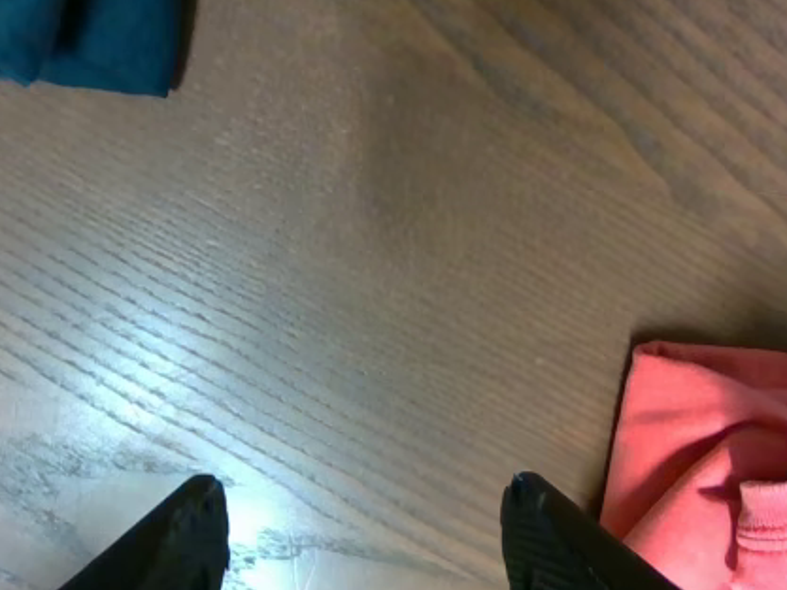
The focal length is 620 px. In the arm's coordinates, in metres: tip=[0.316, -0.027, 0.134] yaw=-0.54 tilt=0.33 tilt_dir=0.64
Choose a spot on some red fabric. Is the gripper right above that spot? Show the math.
Red fabric: at (733, 464)
Going straight down, the gripper lands at: (316, 317)
Gap right in the picture: about 0.150 m
Gap up in the picture: about -0.049 m
Picture right, in the arm's axes = (cos(yaw), sin(yaw)) = (cos(-0.54), sin(-0.54)) = (0.858, -0.514)
Picture up, in the arm's axes = (-sin(yaw), cos(yaw)) = (0.514, 0.858)
Move = gap right * picture right + gap up * picture up = 0.150 * (0.858, -0.514) + (-0.049) * (0.514, 0.858) = (0.104, -0.119) m
New position = tip + move = (0.316, -0.027) + (0.104, -0.119) = (0.420, -0.146) m
Distance to move = sqrt(0.104^2 + (-0.119)^2) = 0.158 m
Lined up (within 0.02 m)? 0.158 >= 0.02, so no
